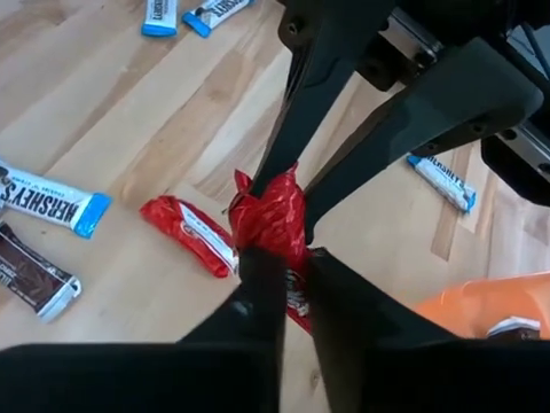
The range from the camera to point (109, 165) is 30 cm.
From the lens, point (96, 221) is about 27 cm away.
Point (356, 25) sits 11 cm from the camera.
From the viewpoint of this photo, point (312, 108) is 11 cm away.
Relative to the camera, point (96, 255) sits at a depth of 27 cm.
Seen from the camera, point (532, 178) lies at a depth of 15 cm.
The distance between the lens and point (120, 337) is 25 cm.
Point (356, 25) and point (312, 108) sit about 3 cm from each other.
